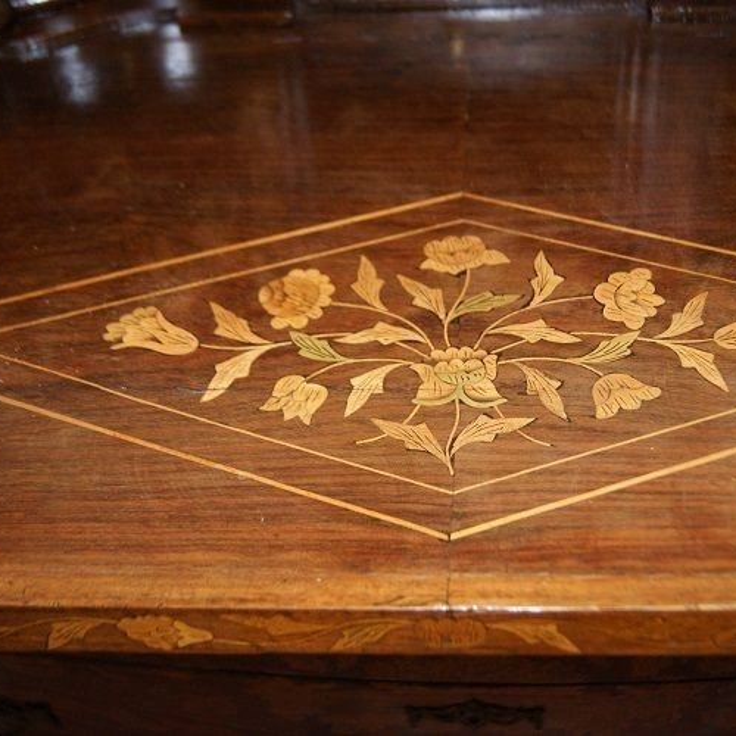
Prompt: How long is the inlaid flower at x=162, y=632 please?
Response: 4.2 centimeters

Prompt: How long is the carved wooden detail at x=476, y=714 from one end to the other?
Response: 6.9 centimeters

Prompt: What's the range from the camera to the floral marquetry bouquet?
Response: 82.2 centimeters

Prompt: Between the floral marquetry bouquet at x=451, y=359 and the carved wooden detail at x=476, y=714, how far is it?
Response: 17.9 centimeters

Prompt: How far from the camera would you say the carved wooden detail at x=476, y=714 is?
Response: 80.6 centimeters

